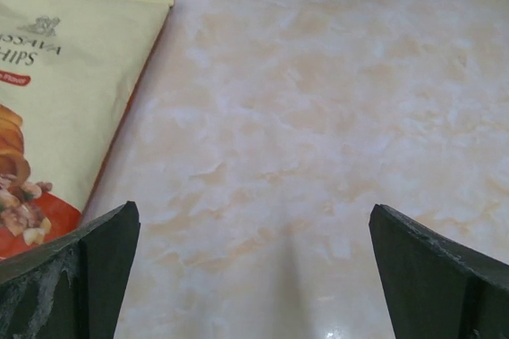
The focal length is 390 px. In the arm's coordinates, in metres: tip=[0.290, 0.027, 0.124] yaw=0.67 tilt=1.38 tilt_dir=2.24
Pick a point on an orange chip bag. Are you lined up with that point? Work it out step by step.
Orange chip bag: pixel (12, 74)
Spot straight below the gripper: (257, 277)
Offset right in the image ≈ -0.175 m
Offset up in the image ≈ 0.132 m
Image right, in the arm's axes = (cos(yaw), sin(yaw)) = (cos(0.67), sin(0.67)) = (0.784, 0.621)
Image up, in the arm's axes = (-sin(yaw), cos(yaw)) = (-0.621, 0.784)
Move = offset right · image right + offset up · image up = -0.175 · (0.784, 0.621) + 0.132 · (-0.621, 0.784) = (-0.219, -0.005) m
New position = tip + move = (0.290, 0.027) + (-0.219, -0.005) = (0.071, 0.022) m
Length of the move = √((-0.219)² + (-0.005)²) = 0.219 m
Lined up (within 0.02 m)? 0.219 ≥ 0.02, so no
